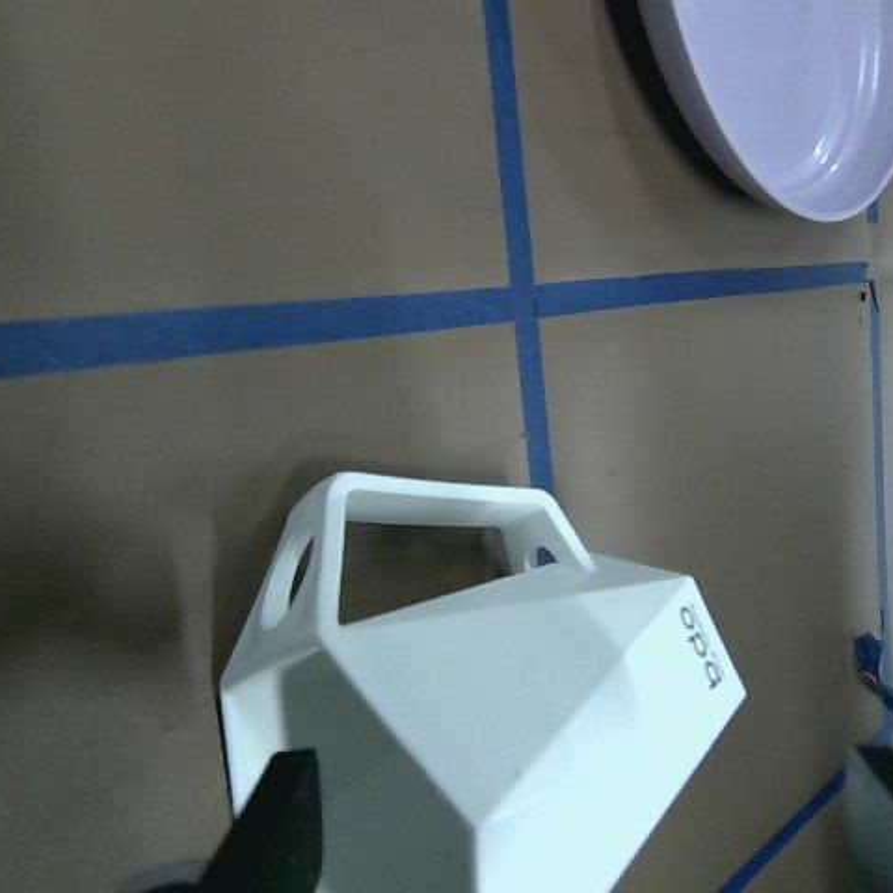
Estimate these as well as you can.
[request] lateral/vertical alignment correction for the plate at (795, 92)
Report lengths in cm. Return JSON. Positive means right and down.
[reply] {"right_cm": 9.7, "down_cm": -18.0}
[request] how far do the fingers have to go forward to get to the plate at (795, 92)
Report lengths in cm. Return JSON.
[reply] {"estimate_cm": 20.2}
